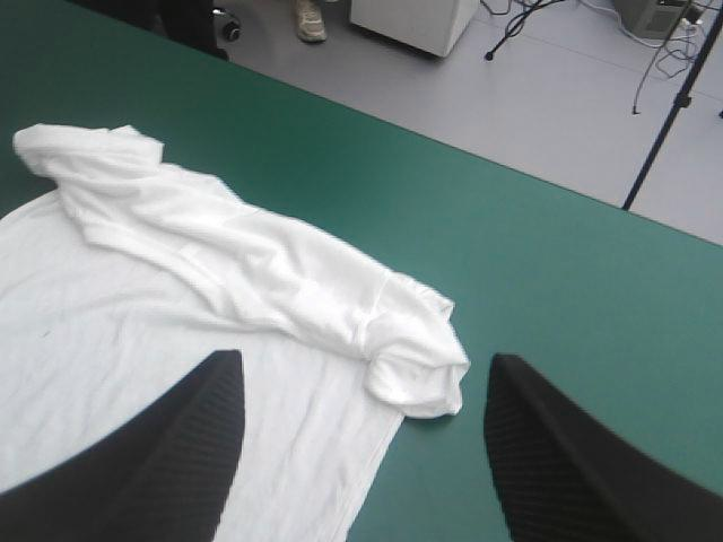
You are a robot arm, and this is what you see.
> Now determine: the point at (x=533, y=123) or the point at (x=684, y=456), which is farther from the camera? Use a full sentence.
Between the point at (x=533, y=123) and the point at (x=684, y=456), the greater distance from the camera belongs to the point at (x=533, y=123).
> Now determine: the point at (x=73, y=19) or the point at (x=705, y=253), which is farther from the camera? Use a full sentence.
Between the point at (x=73, y=19) and the point at (x=705, y=253), the greater distance from the camera belongs to the point at (x=73, y=19).
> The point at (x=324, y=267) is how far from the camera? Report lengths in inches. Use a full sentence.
The estimated depth of the point at (x=324, y=267) from the camera is 21.6 inches.
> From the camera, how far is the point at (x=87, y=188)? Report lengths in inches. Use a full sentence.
Relative to the camera, the point at (x=87, y=188) sits at a depth of 22.5 inches.
